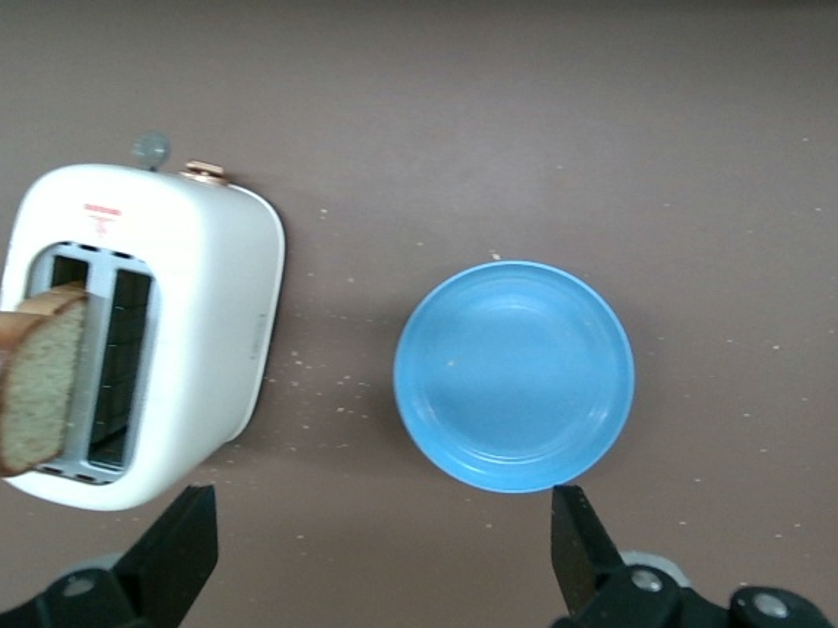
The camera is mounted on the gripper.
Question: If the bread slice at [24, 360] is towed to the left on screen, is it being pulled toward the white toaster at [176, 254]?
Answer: No.

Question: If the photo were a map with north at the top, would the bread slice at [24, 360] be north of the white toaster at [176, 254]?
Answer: No.

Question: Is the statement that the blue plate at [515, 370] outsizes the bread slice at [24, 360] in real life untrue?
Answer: No.

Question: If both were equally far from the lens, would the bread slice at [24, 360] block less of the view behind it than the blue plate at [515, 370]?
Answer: Yes.

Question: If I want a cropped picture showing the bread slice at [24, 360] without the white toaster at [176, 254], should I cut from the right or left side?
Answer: Right.

